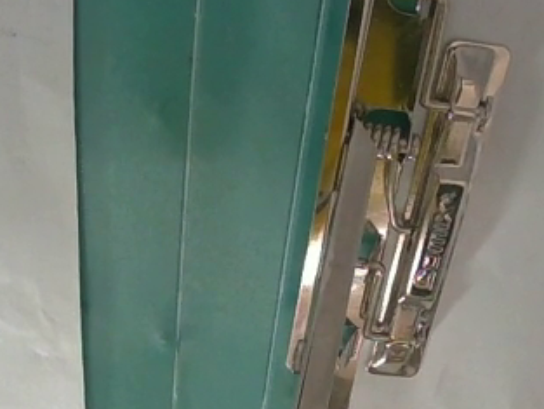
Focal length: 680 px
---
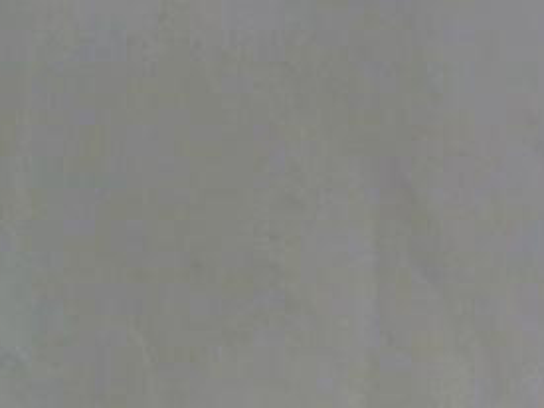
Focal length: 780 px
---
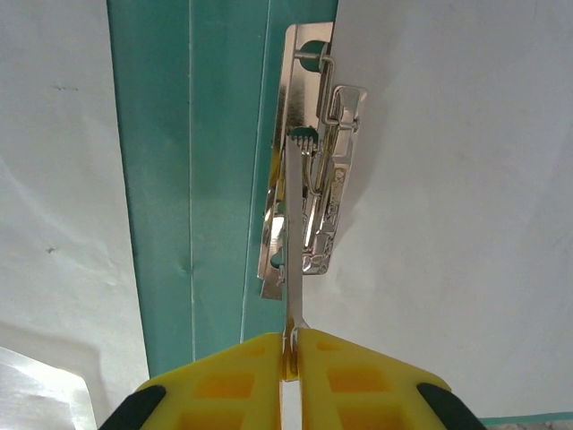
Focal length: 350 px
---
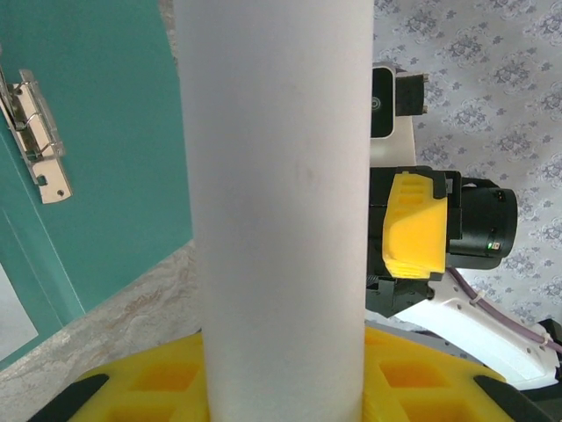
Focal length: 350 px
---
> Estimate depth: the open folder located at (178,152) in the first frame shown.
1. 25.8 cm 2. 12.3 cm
2
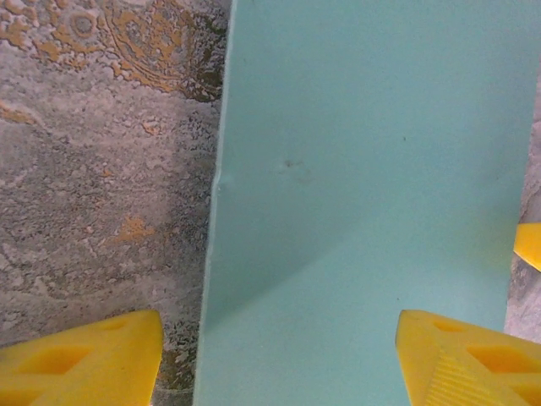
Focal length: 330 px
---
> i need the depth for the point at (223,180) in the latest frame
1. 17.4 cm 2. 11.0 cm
2
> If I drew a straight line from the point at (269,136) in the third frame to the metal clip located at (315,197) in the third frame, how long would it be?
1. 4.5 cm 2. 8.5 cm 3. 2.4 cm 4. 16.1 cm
3
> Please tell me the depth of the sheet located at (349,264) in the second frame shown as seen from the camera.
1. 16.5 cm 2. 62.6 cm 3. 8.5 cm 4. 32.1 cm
1
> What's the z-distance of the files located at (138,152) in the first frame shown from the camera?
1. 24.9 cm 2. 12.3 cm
2
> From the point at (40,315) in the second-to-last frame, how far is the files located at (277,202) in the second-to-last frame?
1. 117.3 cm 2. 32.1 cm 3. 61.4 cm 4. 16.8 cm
2
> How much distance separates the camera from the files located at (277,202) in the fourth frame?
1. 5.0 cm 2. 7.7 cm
1
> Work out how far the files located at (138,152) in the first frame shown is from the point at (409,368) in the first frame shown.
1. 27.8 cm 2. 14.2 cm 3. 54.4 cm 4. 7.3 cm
4
